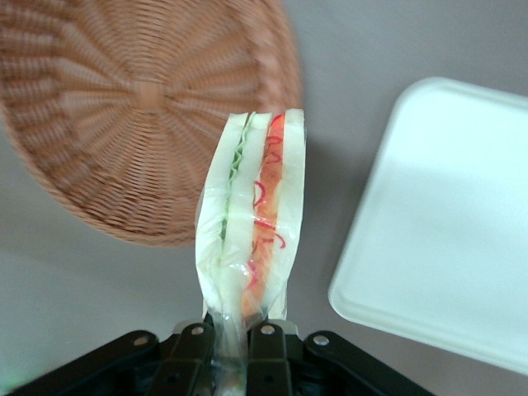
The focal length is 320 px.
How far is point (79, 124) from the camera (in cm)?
34.4
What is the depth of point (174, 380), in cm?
8.4
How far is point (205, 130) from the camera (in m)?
0.320
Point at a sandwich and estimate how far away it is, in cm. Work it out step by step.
Location: (251, 219)
Opposite edges: (195, 248), (296, 255)
Span in the image = √((296 - 195)² + (255 - 248)²) = 101 px
Actual span ≈ 4.3 cm
Distance = focal length · actual span / span in the image = 320 · 4.3 / 101 = 13.6 cm
